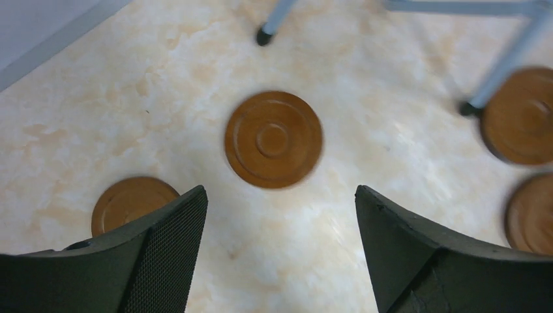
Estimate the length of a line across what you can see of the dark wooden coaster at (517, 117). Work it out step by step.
True span ≈ 10.0 cm
Edges: (516, 72), (516, 163)
Span in the image = 163 − 72 = 91 px
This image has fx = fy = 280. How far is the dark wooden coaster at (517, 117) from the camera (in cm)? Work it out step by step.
Distance = focal length × true span / span in the image = 280 × 10.0 / 91 = 30.8 cm
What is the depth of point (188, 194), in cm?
12.8
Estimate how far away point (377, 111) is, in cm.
31.9
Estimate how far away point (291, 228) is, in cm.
32.2
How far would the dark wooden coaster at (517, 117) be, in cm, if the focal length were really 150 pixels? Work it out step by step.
Distance = focal length × true span / span in the image = 150 × 10.0 / 91 = 16.5 cm
